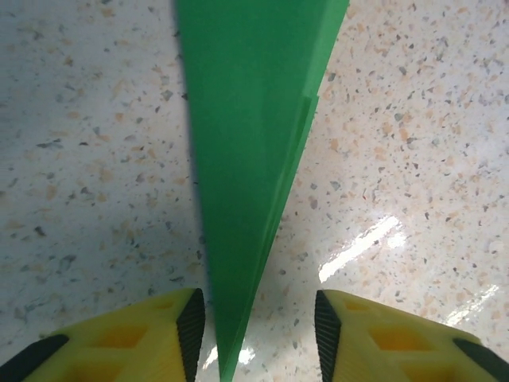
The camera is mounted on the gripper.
What planar move lines the claw up with the paper plane near (254, 144), no forward motion? -> Needs 0.2 cm left and 4.1 cm up to point at the paper plane near (254, 144).
If we only count the gripper's forward direction, how far is the paper plane near (254, 144) from the fingertips? -> 2.6 cm along the approach axis.
